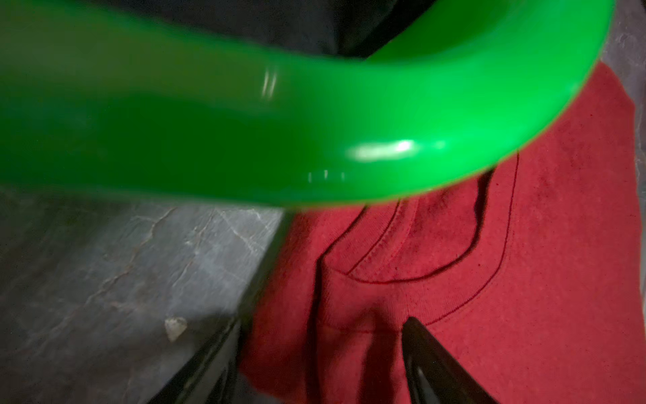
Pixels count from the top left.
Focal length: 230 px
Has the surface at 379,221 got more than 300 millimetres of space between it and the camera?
no
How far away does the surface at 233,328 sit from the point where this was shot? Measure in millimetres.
It's 85 millimetres away.
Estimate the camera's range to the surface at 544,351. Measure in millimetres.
120 millimetres from the camera.
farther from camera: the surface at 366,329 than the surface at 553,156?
no
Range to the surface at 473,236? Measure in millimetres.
123 millimetres or so.
